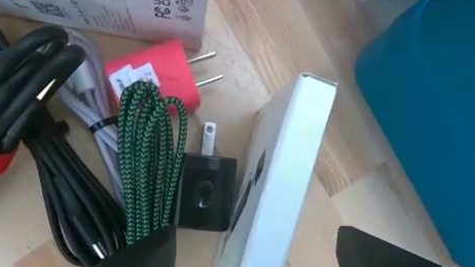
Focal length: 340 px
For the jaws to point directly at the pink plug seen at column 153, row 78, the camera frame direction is up.
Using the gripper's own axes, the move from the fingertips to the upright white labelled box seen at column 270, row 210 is 0.01 m to the right, 0.00 m up and 0.01 m forward.
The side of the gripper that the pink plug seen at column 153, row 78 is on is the left.
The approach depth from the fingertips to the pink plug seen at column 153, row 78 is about 0.07 m.
